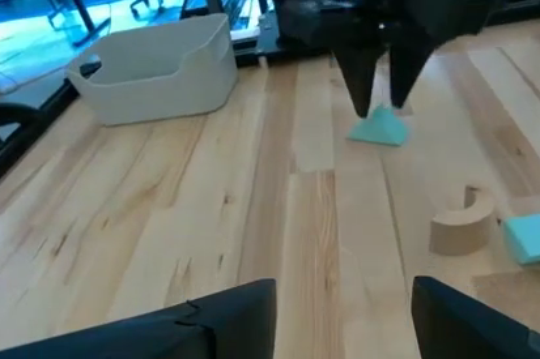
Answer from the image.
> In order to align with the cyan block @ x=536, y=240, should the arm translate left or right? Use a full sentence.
The side of the gripper that the cyan block @ x=536, y=240 is on is the right.
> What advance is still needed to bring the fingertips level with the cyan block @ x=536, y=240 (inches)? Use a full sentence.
Counting only the direction the gripper points, the cyan block @ x=536, y=240 is ahead of the jaw tips by 6.3 inches.
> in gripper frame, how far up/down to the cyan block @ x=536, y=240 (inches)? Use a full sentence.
The up/down move of the end effector in its own frame that lines it up with the cyan block @ x=536, y=240 is 2.0 inches down.
